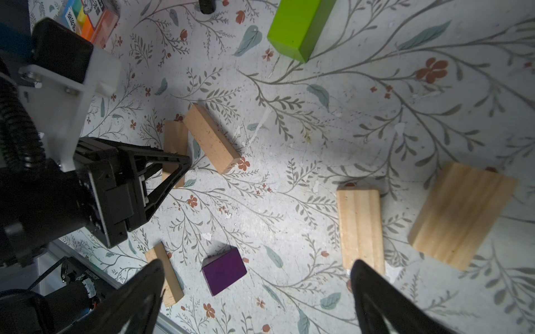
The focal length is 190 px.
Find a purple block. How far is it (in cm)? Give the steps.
Pixel: (225, 272)
Endpoints: (216, 259), (232, 284)
Apparent size = √((232 - 216)² + (284 - 259)²) = 30 px
Physical size ≈ 3.1 cm
Distance = focal length · physical size / apparent size = 190 · 3.1 / 30 = 19.6 cm
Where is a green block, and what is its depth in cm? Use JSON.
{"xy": [298, 25], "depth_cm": 13.6}
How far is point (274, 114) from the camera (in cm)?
18.0
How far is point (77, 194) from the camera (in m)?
0.14
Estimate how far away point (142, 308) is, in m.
0.07
